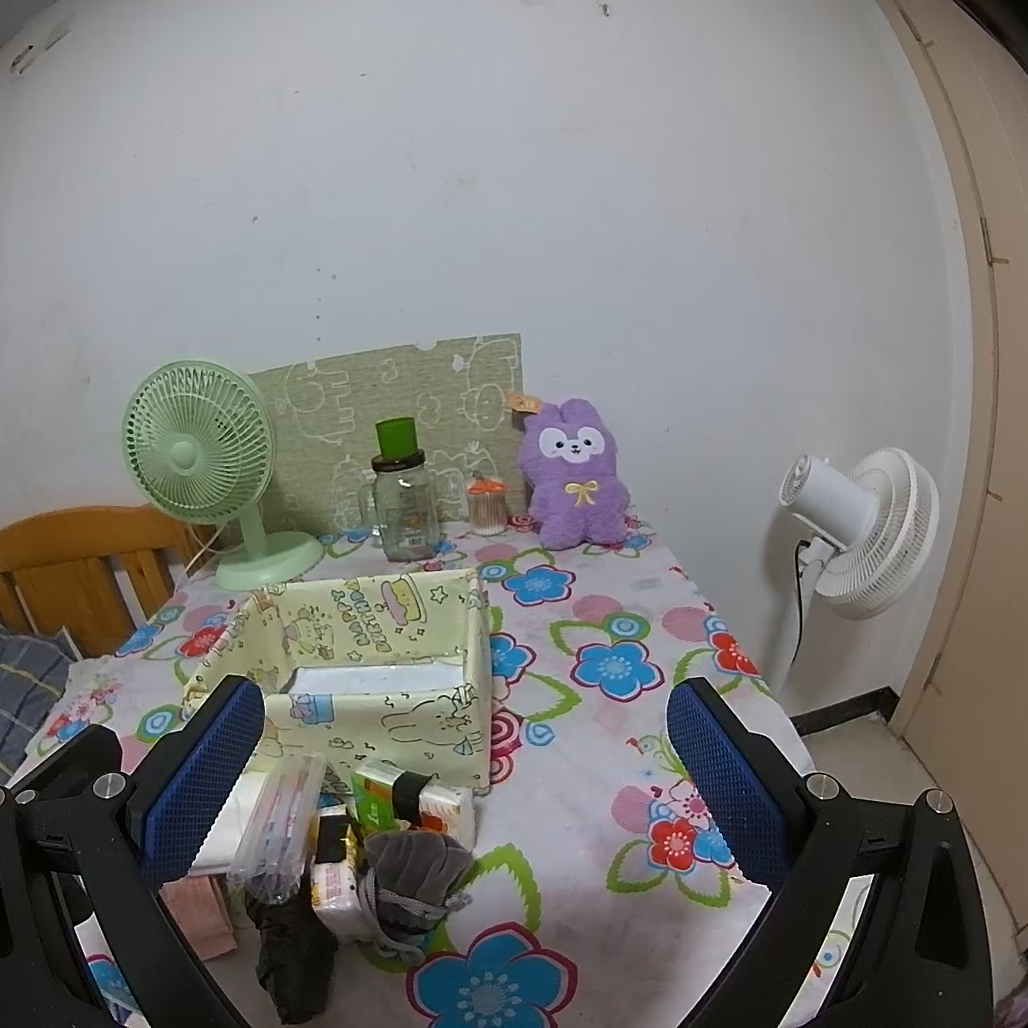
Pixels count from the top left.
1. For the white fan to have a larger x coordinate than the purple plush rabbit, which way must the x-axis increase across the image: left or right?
Right
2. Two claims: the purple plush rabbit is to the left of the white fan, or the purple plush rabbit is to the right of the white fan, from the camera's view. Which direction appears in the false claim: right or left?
Right
